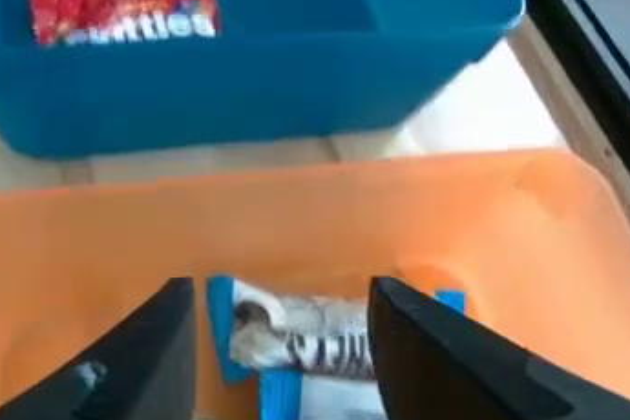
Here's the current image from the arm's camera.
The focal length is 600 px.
**Would an arrow drawn from the gripper pointing away from the red candy at x=137, y=0 aim to the left or right?**
right

**Judging by the camera image, is 'the gripper is not to the right of the red candy at x=137, y=0' true or false?**
false

